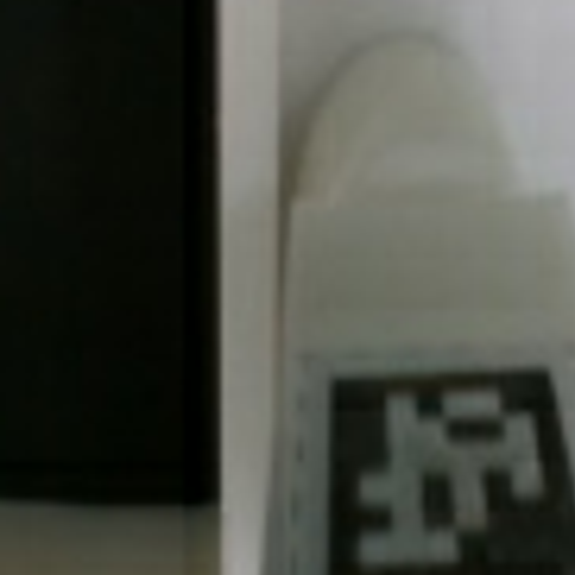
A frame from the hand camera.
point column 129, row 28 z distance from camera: 13.8 cm
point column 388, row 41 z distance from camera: 13.6 cm
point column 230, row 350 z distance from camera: 11.7 cm
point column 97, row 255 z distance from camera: 14.5 cm
